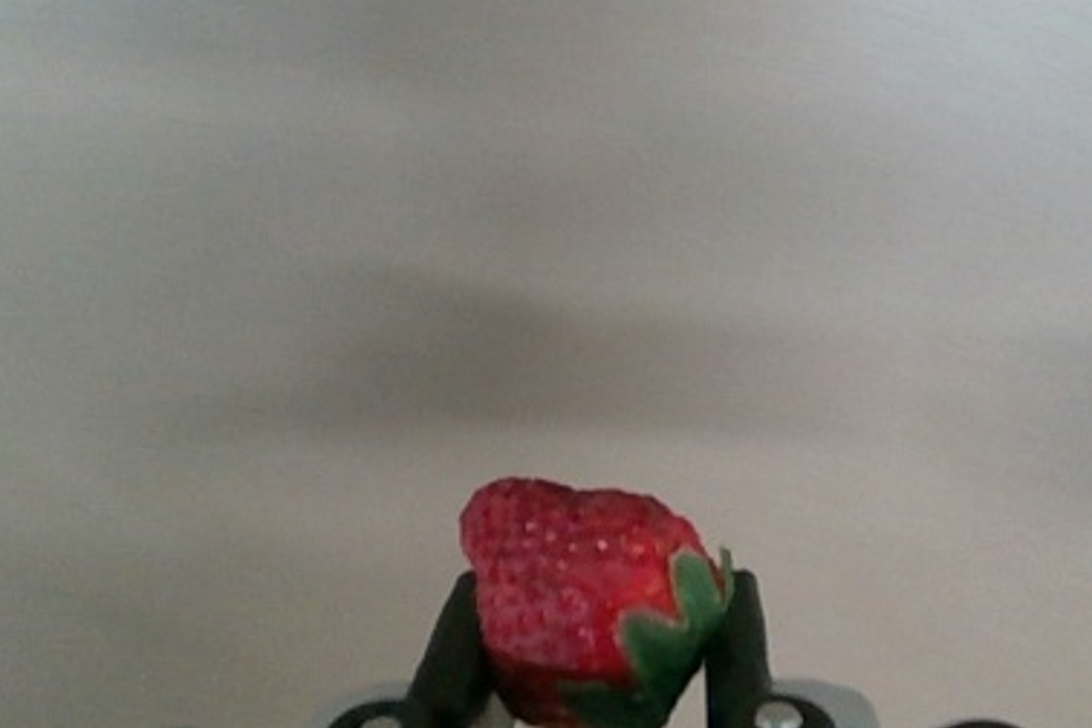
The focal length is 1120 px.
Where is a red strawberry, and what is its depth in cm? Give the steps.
Position in the image: (579, 599)
Opposite edges: (511, 711), (633, 494)
Apparent size = √((633 − 511)² + (711 − 494)²) = 249 px
True size ≈ 3.0 cm
Depth = focal length × true size / apparent size = 1120 × 3.0 / 249 = 13.5 cm
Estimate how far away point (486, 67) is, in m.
0.261
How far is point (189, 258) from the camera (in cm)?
27.7
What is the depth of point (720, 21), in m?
0.255
